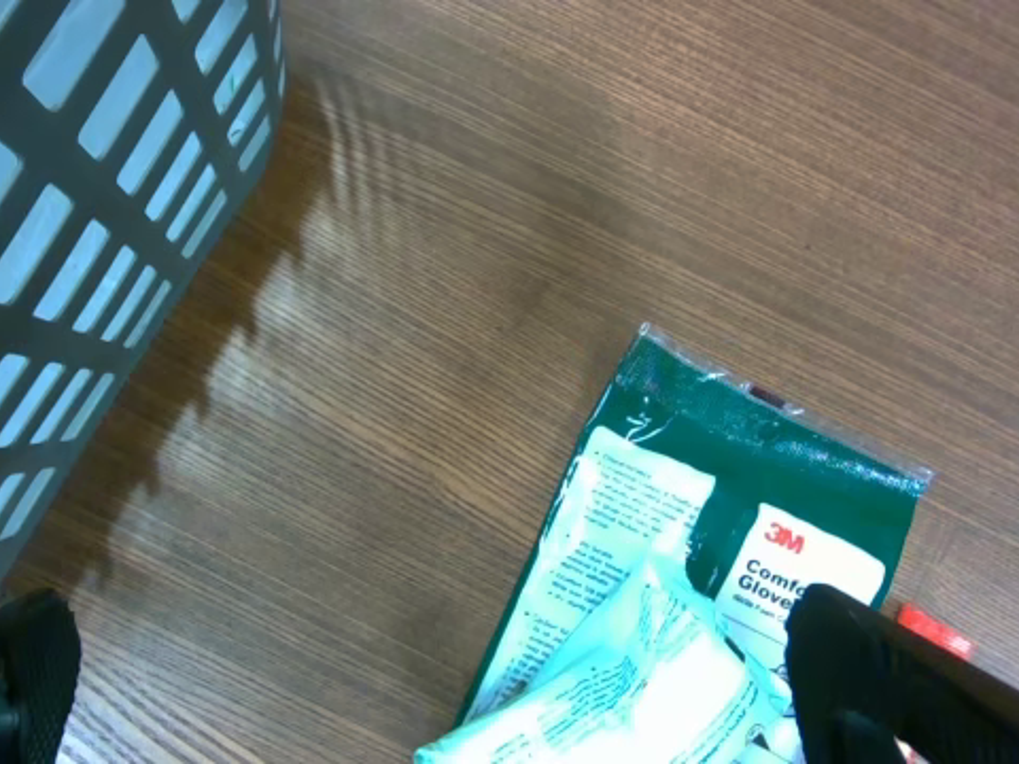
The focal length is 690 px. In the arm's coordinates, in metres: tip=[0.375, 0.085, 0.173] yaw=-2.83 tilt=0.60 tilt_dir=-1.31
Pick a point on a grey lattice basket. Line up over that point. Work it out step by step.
Grey lattice basket: pixel (13, 145)
Where the gripper would land: (418, 531)
Gap right in the picture ~ -0.074 m
Gap up in the picture ~ 0.077 m
Picture right, in the arm's axes = (cos(yaw), sin(yaw)) = (cos(-2.83), sin(-2.83)) = (-0.952, -0.307)
Picture up, in the arm's axes = (-sin(yaw), cos(yaw)) = (0.307, -0.952)
Move = gap right * picture right + gap up * picture up = -0.074 * (-0.952, -0.307) + 0.077 * (0.307, -0.952) = (0.094, -0.051) m
Goal = tip + move = (0.375, 0.085) + (0.094, -0.051) = (0.469, 0.034) m
Length of the move = sqrt(0.094**2 + (-0.051)**2) = 0.107 m
Already lined up (within 0.02 m)? 0.107 >= 0.02, so no
